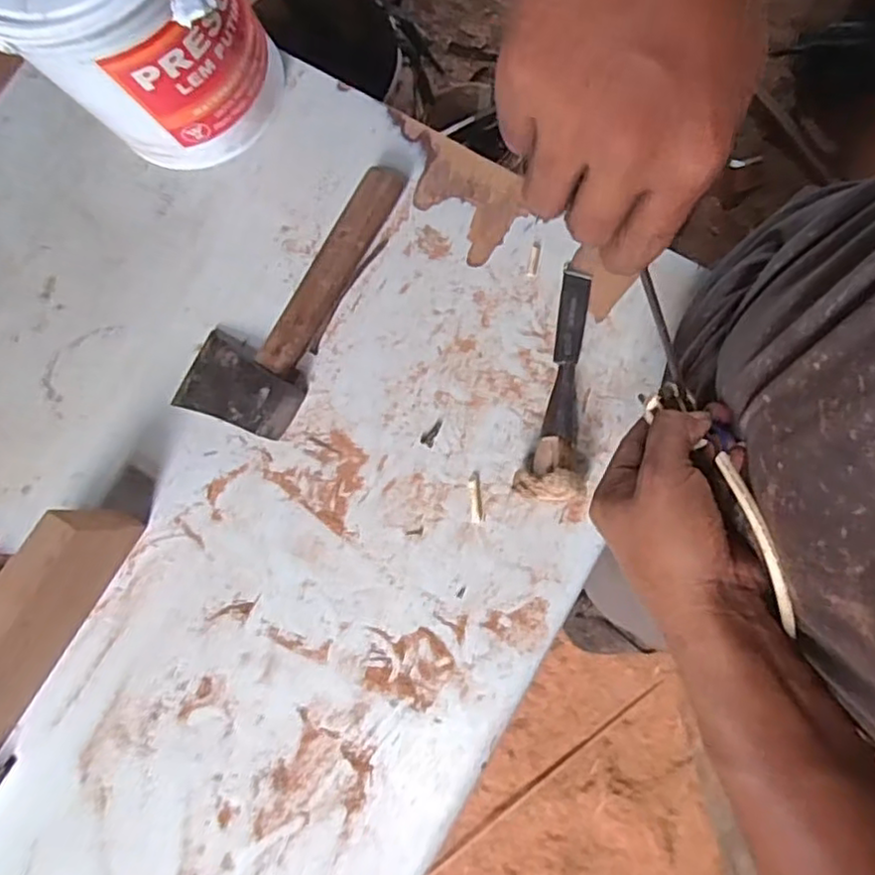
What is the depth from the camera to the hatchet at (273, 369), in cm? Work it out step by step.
Edge pixels: (376, 166), (244, 431)
Actual size parallel to the image plane: about 27.0 cm
Size in the image = sqrt((376 - 244)^2 + (431 - 166)^2) = 296 px
Focal length: about 650 px
Distance = focal length * actual size / size in the image = 650 * 27.0 / 296 = 59.3 cm
